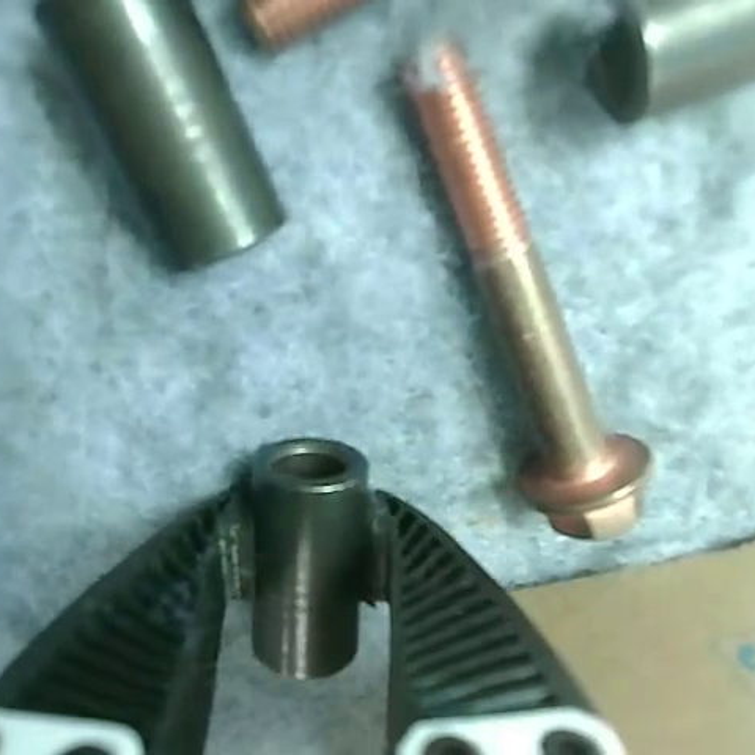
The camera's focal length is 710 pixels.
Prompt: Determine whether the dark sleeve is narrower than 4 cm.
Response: yes

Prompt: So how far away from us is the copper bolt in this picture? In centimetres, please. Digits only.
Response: 9.8

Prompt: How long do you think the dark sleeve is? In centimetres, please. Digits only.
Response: 3.6

